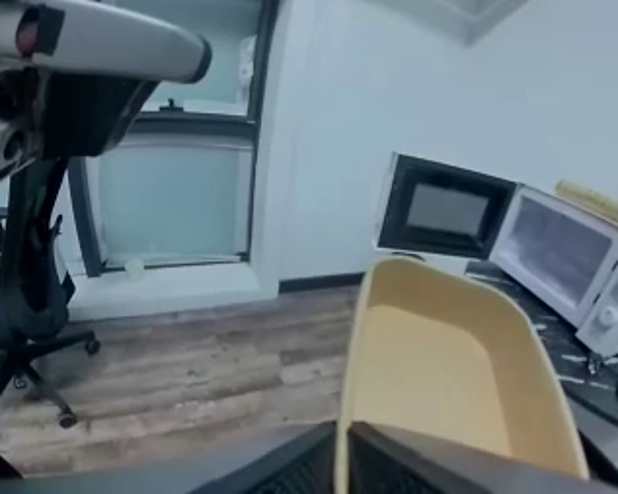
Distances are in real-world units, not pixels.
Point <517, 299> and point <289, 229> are 1.15 m apart.
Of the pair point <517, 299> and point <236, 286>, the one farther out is point <236, 286>.
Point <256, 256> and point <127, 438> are 1.06 m apart.
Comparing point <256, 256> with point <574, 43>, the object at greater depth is point <256, 256>.
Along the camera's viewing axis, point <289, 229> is 1.55 m out.
